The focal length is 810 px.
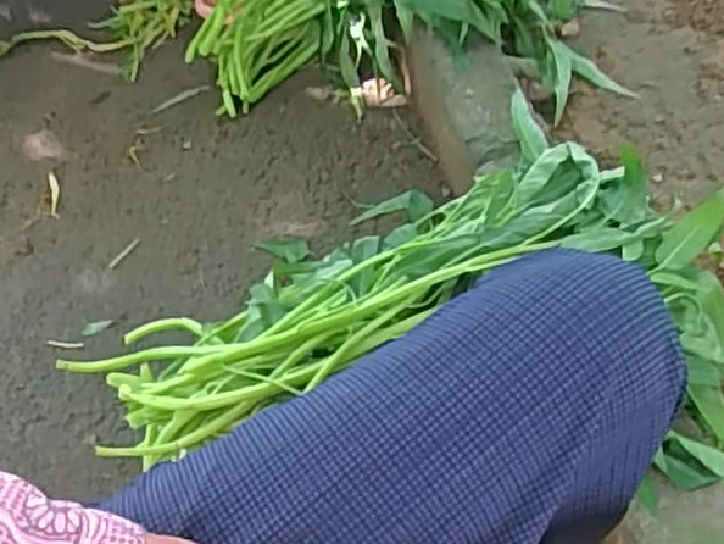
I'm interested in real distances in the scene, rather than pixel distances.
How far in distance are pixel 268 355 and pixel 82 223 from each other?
19.00 inches

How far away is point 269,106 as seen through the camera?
1.19 m

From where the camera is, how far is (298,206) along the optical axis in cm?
105.2

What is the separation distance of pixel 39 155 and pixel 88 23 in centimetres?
27.1

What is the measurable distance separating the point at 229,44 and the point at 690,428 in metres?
0.83

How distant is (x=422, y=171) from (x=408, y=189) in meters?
0.05

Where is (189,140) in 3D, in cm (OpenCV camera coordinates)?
(-23.5, -17.1, 114.7)

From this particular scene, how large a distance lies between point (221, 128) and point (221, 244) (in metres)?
0.22

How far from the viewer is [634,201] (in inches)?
28.79

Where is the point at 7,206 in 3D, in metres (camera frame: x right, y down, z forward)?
(-0.455, -0.077, 1.068)

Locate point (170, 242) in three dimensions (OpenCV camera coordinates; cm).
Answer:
(-23.6, -3.1, 101.4)

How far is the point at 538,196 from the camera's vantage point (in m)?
0.72

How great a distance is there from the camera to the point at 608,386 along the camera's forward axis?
33.4cm

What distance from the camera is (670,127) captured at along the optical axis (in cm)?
109.3

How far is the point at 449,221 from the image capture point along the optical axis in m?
0.74

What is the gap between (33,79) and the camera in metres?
1.23

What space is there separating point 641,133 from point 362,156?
1.195 ft

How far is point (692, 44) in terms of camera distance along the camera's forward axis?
1214 millimetres
